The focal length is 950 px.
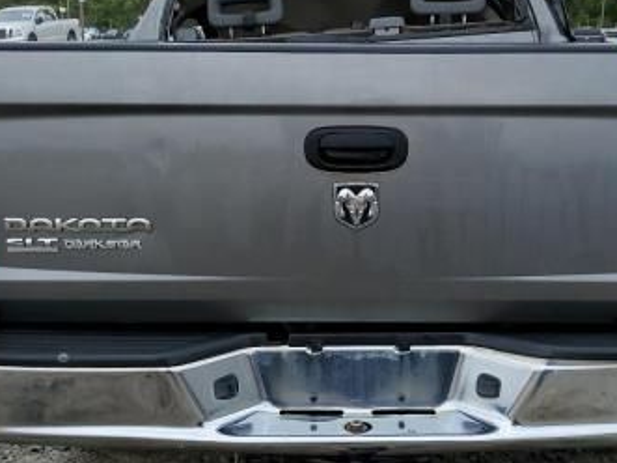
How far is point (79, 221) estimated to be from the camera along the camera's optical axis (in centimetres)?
232

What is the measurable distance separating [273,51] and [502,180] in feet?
2.07

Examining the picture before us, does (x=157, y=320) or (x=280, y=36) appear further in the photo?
(x=280, y=36)

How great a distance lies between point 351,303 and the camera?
7.76 ft

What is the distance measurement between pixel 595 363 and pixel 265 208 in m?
0.88

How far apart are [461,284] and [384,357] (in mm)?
262

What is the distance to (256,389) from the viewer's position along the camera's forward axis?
2347 mm

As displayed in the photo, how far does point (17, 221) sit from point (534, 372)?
1298 millimetres

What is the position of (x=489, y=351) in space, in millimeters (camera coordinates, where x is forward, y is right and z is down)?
(2312, 447, 297)

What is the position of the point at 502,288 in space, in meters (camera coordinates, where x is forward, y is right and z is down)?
(2.33, 0.48, 0.14)

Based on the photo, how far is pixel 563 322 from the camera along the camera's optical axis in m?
2.37

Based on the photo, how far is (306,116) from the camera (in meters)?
2.27

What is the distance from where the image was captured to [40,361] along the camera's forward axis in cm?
230

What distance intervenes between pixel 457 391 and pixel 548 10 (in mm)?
2611

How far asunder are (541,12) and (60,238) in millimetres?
2812

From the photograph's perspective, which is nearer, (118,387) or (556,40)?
(118,387)

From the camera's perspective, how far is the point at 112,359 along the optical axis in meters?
2.29

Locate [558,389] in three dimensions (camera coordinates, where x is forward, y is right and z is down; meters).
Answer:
(2.26, 0.61, 0.38)

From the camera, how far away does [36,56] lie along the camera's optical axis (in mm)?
2282

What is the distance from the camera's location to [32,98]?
227cm

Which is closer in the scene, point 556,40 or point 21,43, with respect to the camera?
point 21,43
